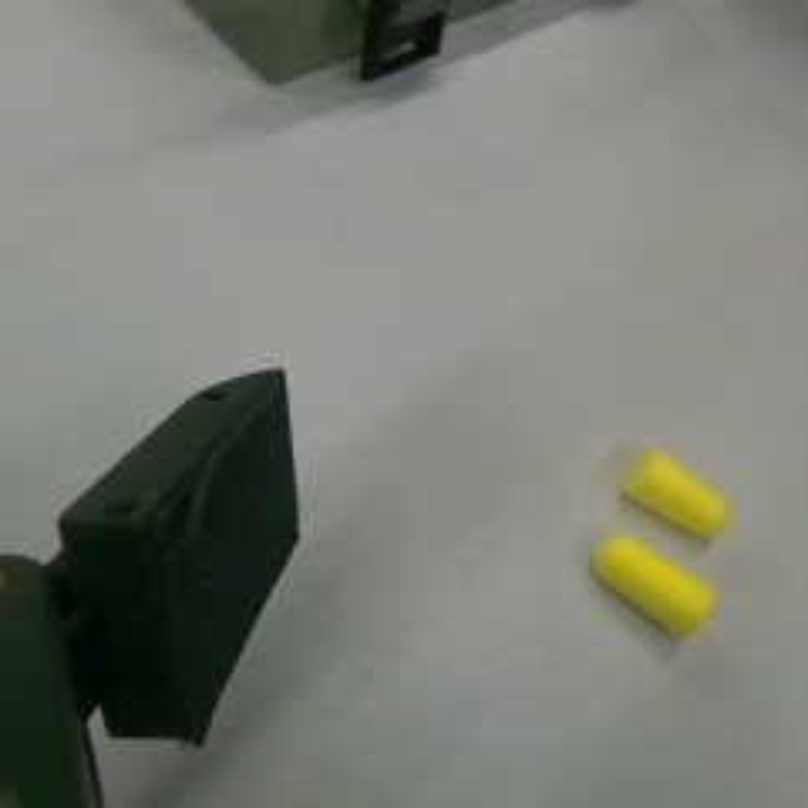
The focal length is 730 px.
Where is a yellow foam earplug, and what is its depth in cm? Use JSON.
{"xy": [675, 597], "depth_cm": 15.0}
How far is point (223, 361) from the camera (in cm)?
15.0
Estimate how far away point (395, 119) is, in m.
0.202
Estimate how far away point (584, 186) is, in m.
0.218
